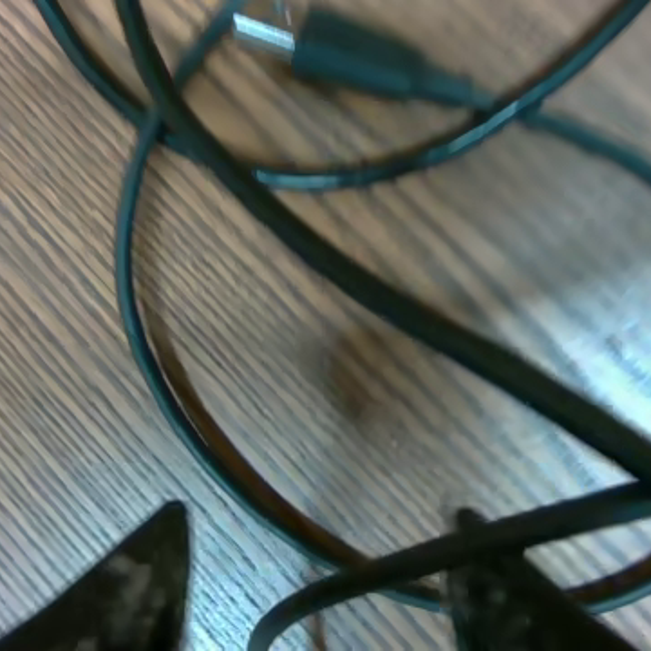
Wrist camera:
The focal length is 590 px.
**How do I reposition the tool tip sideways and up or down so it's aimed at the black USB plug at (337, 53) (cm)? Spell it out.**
right zero centimetres; up seven centimetres

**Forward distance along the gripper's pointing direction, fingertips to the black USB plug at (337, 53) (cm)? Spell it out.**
six centimetres

